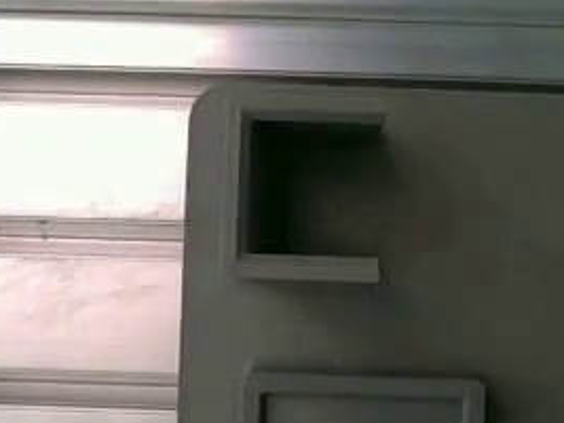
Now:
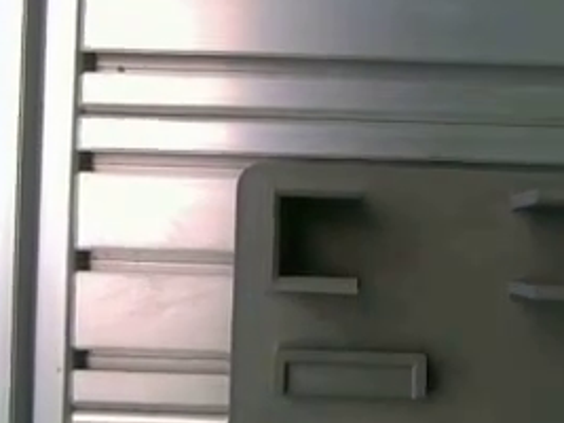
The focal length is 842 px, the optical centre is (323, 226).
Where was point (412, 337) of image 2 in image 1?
[463, 353]
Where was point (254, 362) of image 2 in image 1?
[215, 392]
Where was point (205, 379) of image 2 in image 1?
[141, 417]
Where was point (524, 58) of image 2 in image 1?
out of view
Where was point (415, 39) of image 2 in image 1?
out of view
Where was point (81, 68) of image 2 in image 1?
out of view
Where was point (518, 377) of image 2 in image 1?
out of view
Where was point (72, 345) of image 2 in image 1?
out of view
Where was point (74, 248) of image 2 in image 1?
out of view
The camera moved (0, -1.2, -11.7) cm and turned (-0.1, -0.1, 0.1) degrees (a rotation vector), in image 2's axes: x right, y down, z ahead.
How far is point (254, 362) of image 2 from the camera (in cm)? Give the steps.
Match in image 1: (215, 392)
Lens distortion: small
Corrected for the turn = (215, 392) rotated by (0.1, 0.1, -0.1) degrees = (217, 391)
Shift in x = 217 - 254 = -37 px
Pixels from centre = 217 - 323 = -106 px
Depth = (focal length * move right - pixels from centre * move ahead) / shift = (842 * 0 - (-106) * (-11.7)) / (-37) = (0 - 1240.2) / (-37) = -1240.2 / (-37) = 33.5 cm
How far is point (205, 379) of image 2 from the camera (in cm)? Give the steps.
Match in image 1: (141, 417)
Lens distortion: small
Corrected for the turn = (141, 417) rotated by (0.1, 0.1, -0.1) degrees = (143, 416)
Shift in x = 143 - 205 = -62 px
Pixels from centre = 143 - 323 = -180 px
Depth = (focal length * move right - pixels from centre * move ahead) / shift = (842 * 0 - (-180) * (-11.7)) / (-62) = (0 - 2106) / (-62) = -2106 / (-62) = 34.0 cm
